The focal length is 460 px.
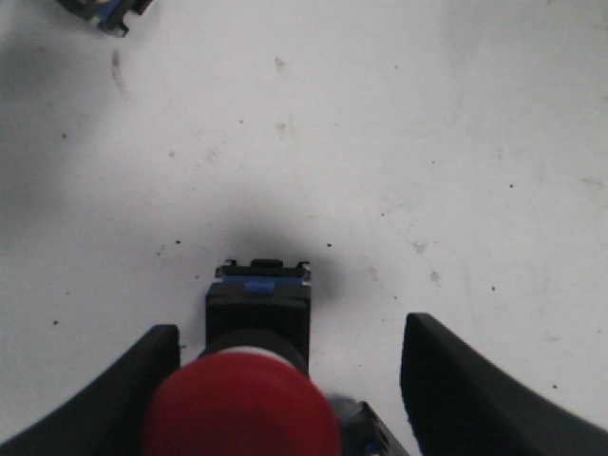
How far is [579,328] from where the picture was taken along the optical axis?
0.172 m

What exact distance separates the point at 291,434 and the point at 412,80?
120 mm

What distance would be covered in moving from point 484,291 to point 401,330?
0.033 m

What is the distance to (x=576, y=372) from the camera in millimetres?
175

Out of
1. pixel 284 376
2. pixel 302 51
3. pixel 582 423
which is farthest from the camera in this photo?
pixel 302 51

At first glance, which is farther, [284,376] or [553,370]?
[553,370]

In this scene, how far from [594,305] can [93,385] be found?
16.9 cm

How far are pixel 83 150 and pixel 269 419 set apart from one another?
0.123 meters

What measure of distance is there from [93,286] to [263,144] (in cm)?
8.1

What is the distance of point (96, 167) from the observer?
16.6cm

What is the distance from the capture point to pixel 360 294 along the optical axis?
17.1 centimetres

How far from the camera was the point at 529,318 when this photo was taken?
172 millimetres

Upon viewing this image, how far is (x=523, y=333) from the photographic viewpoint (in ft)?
0.568

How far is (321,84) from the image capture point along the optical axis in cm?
16.1

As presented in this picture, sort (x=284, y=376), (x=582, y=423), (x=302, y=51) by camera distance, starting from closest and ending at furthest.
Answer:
(x=582, y=423)
(x=284, y=376)
(x=302, y=51)

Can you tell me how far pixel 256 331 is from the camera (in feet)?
0.386

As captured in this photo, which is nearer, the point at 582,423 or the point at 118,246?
the point at 582,423

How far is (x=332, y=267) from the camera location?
17.0 cm

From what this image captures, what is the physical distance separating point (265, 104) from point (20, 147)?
3.43 inches

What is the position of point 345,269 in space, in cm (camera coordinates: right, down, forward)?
(1.5, 2.3, 17.0)

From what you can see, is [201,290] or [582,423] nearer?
[582,423]

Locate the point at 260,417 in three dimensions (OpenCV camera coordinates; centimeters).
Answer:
(-0.8, 3.7, 8.3)

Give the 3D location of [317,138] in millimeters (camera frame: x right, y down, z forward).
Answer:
(5, -24, 164)
